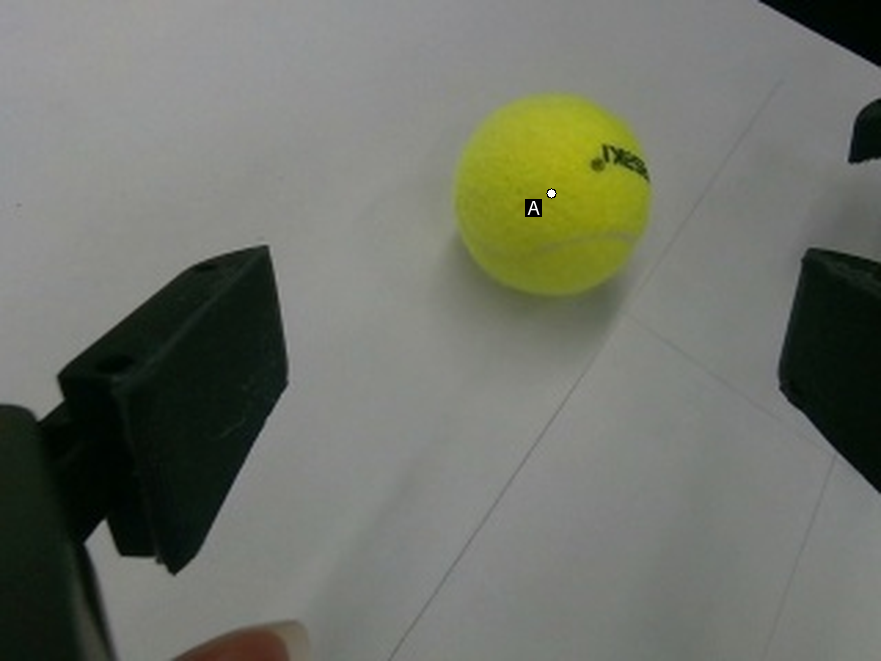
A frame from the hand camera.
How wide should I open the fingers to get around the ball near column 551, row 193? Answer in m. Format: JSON {"result_m": 0.062}
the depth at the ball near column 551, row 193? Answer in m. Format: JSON {"result_m": 0.175}
